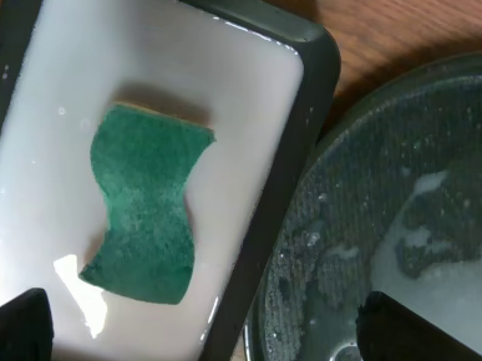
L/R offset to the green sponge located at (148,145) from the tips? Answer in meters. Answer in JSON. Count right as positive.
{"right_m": -0.033}
